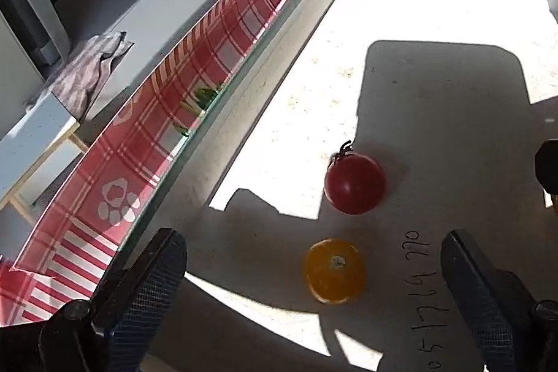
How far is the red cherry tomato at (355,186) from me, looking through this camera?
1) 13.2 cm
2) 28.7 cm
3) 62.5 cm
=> 1)
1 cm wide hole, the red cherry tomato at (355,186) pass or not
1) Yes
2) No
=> 2)
